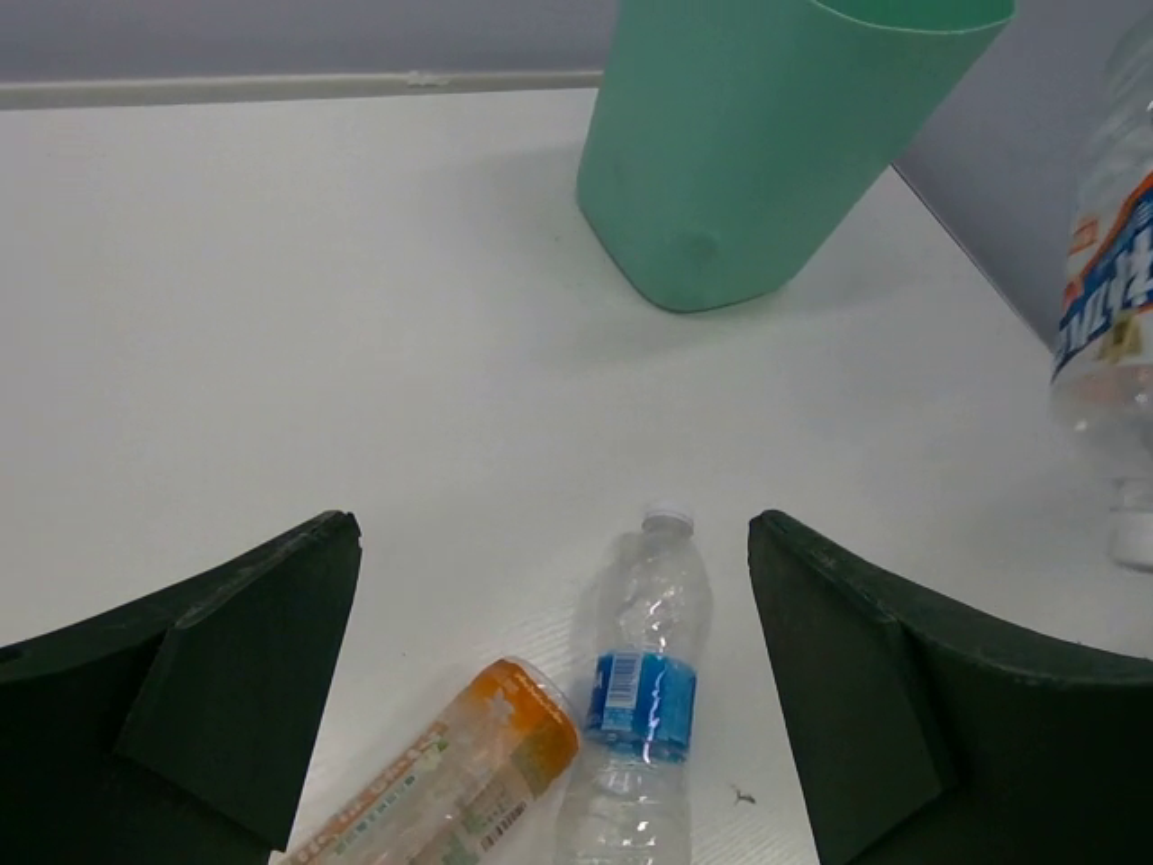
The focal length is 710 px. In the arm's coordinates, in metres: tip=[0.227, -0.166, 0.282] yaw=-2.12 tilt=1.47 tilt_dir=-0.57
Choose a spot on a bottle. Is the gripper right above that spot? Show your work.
Bottle: at (626, 802)
Spot straight below the gripper: (447, 729)
Error right in the picture ≈ 0.094 m
Error up in the picture ≈ -0.028 m
Picture right, in the arm's axes = (cos(yaw), sin(yaw)) = (cos(-2.12), sin(-2.12)) = (-0.522, -0.853)
Picture up, in the arm's axes = (-sin(yaw), cos(yaw)) = (0.853, -0.522)
Move = error right × picture right + error up × picture up = 0.094 × (-0.522, -0.853) + (-0.028) × (0.853, -0.522) = (-0.073, -0.066) m
Goal = tip + move = (0.227, -0.166) + (-0.073, -0.066) = (0.154, -0.232) m
Distance to move = √((-0.073)² + (-0.066)²) = 0.098 m
Lined up (within 0.02 m)? 0.098 ≥ 0.02, so no
